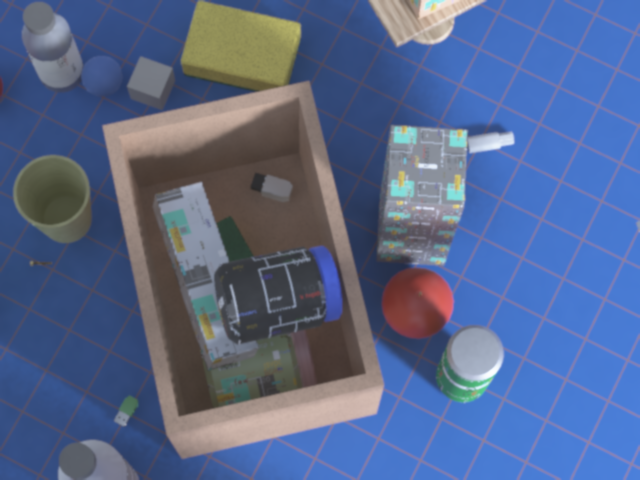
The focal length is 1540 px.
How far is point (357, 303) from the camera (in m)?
1.408
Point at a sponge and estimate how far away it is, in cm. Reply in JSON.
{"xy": [240, 48], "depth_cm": 161.3}
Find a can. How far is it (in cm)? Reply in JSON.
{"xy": [469, 363], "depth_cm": 143.0}
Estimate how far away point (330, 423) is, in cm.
154.3
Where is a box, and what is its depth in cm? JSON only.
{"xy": [421, 194], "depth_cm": 138.6}
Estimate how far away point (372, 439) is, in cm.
154.5
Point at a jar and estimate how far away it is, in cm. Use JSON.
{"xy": [277, 293], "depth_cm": 138.2}
